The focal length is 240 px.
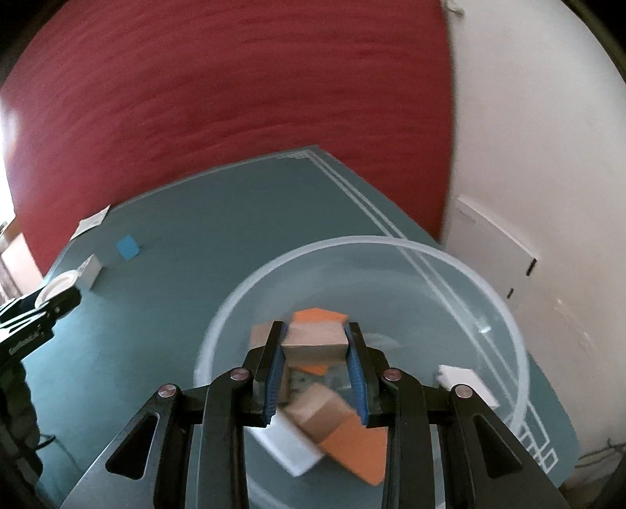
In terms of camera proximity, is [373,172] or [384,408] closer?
[384,408]

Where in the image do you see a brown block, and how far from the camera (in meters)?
(315, 347), 0.102 meters

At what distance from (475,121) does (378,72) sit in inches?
14.37

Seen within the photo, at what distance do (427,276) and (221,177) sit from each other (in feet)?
1.590

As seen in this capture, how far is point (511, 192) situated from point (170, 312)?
2.885 feet

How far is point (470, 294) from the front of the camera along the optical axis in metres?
0.187

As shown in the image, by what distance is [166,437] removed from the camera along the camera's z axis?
0.044m

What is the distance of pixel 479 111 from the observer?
0.520m

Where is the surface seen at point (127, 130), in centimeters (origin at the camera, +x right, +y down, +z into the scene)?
(-47.8, -34.9, 41.5)

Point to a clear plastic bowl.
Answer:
(506, 315)

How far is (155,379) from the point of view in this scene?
16.6cm

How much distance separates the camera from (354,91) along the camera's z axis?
532 mm

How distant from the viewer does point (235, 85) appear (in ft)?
1.482

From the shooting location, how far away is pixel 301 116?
54.7 centimetres

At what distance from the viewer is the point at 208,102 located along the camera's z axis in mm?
457

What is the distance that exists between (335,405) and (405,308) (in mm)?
116

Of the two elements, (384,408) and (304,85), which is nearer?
(384,408)

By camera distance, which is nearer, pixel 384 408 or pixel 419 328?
pixel 384 408

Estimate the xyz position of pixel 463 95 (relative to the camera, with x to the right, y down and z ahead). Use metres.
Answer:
(0.513, -0.574, 0.546)
